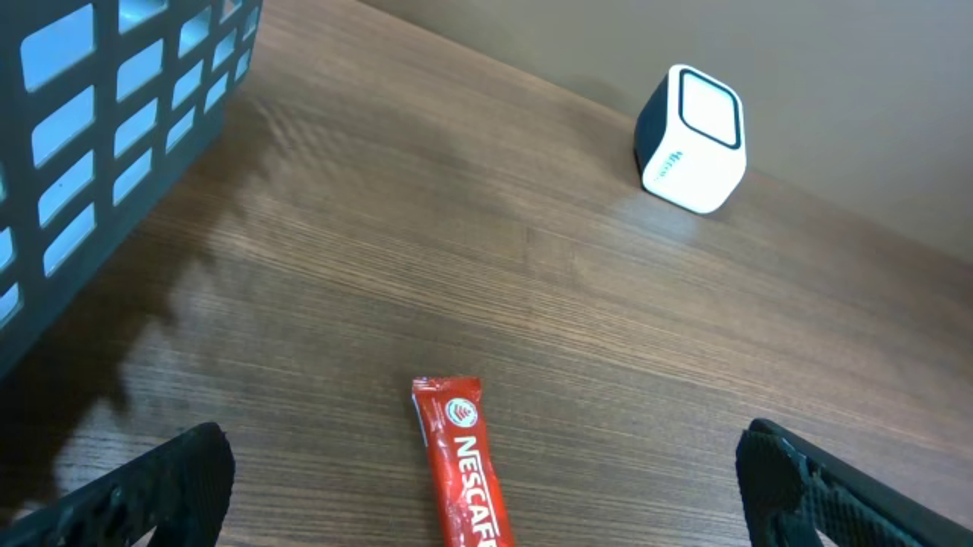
Q1. With respect to the gripper, is the red Nescafe stick at pixel x=444, y=395 located on the left or on the right?
A1. Left.

Q2. Tell me the along-axis distance from the gripper's tips to the red Nescafe stick at pixel x=444, y=395. I need it in m. No need to be exact.
A2. 0.10 meters.

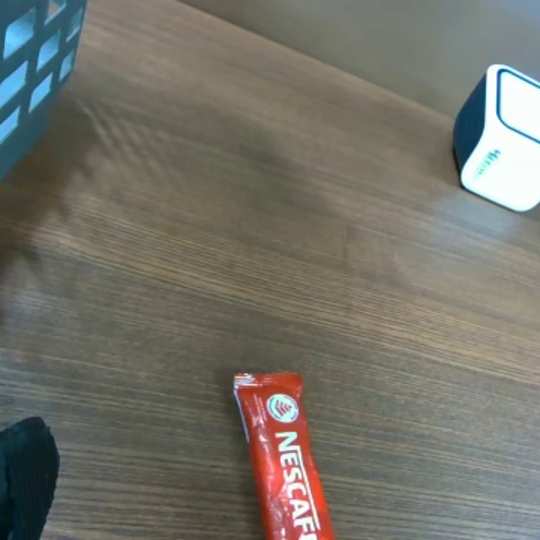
Q3. Tell me the along-axis distance from the gripper's tips to the red Nescafe stick at pixel x=296, y=515. I need it in m. No need to be exact.
A3. 0.06 meters.

